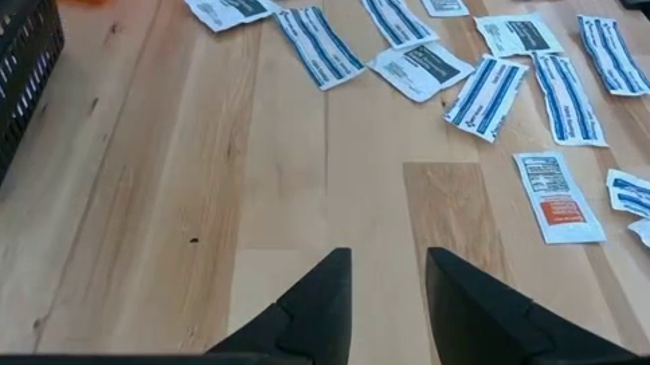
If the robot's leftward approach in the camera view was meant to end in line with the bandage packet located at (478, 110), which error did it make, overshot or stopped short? Overshot.
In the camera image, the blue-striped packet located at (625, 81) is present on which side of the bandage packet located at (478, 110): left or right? Right.
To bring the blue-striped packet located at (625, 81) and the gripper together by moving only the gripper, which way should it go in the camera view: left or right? Right.
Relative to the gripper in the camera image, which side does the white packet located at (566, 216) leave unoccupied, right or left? Left.
